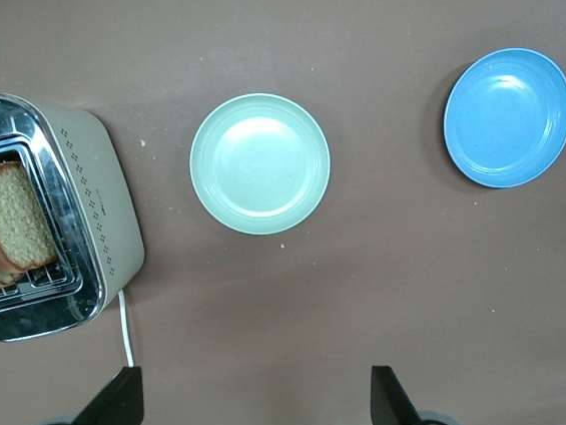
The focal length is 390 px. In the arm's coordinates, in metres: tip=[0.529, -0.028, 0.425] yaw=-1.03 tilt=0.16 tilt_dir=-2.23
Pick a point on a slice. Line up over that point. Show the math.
Slice: pixel (4, 219)
Going straight down, the gripper lands at: (258, 203)
Offset right in the image ≈ -0.236 m
Offset up in the image ≈ 0.030 m (measured in the arm's xy plane; from this camera angle, the point appears below the landing spot)
Image right, in the arm's axes = (cos(yaw), sin(yaw)) = (cos(-1.03), sin(-1.03)) = (0.515, -0.857)
Image up, in the arm's axes = (-sin(yaw), cos(yaw)) = (0.857, 0.515)
Move = offset right × image right + offset up × image up = -0.236 × (0.515, -0.857) + 0.030 × (0.857, 0.515) = (-0.096, 0.218) m
Target = tip + move = (0.529, -0.028) + (-0.096, 0.218) = (0.433, 0.190) m
Distance to move = √((-0.096)² + 0.218²) = 0.238 m
Lined up already (within 0.02 m)? 0.238 ≥ 0.02, so no
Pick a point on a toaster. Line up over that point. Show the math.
Toaster: pixel (62, 145)
Going straight down, the gripper lands at: (258, 203)
Offset right in the image ≈ -0.197 m
Offset up in the image ≈ 0.094 m
Image right, in the arm's axes = (cos(yaw), sin(yaw)) = (cos(-1.03), sin(-1.03)) = (0.515, -0.857)
Image up, in the arm's axes = (-sin(yaw), cos(yaw)) = (0.857, 0.515)
Move = offset right × image right + offset up × image up = -0.197 × (0.515, -0.857) + 0.094 × (0.857, 0.515) = (-0.021, 0.217) m
Target = tip + move = (0.529, -0.028) + (-0.021, 0.217) = (0.508, 0.189) m
Distance to move = √((-0.021)² + 0.217²) = 0.218 m
Lined up already (within 0.02 m)? 0.218 ≥ 0.02, so no
